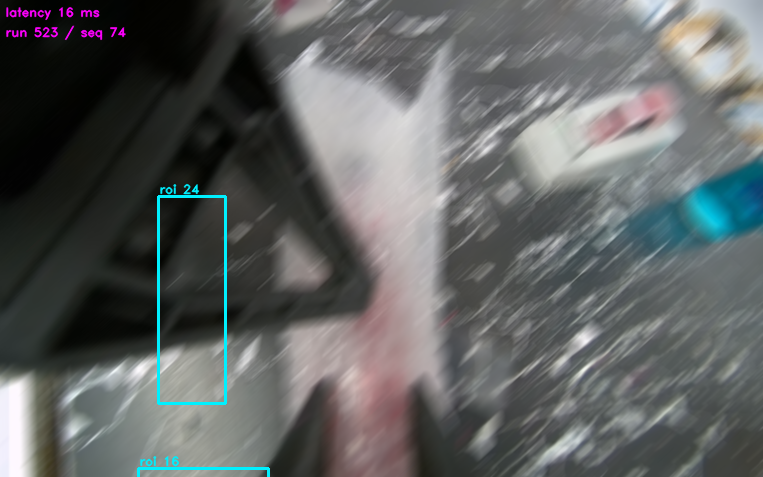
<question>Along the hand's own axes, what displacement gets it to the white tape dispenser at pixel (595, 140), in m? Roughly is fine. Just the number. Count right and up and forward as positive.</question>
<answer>0.18, 0.06, 0.17</answer>
